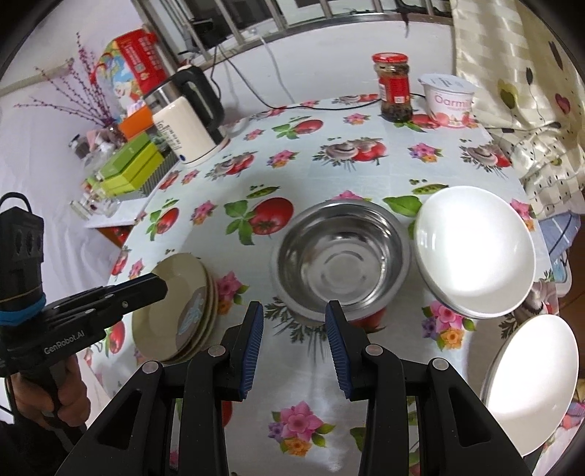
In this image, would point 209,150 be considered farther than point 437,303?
Yes

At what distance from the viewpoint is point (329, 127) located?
0.40 m

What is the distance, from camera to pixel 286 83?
0.56 metres

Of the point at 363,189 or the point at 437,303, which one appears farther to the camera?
the point at 363,189

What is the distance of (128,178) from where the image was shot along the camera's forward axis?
0.50m

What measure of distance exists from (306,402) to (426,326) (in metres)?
0.13

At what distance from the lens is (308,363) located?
18.9cm

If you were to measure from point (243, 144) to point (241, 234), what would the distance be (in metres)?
0.29

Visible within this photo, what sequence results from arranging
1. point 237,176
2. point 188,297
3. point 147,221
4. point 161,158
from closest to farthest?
point 188,297 < point 237,176 < point 147,221 < point 161,158

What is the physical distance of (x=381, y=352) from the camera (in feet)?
0.25

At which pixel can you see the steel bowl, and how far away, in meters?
(340,256), 0.237 meters

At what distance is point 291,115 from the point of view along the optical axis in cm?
48.9

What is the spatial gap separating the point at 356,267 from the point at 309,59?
61.4 centimetres

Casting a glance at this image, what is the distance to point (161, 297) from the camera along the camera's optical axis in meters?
0.15

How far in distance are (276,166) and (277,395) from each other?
0.34 metres

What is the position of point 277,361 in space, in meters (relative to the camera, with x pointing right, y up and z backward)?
(-0.014, -0.108, -0.199)

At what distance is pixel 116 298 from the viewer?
116 millimetres

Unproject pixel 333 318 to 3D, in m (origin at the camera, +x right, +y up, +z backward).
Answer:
(0.020, -0.033, -0.102)
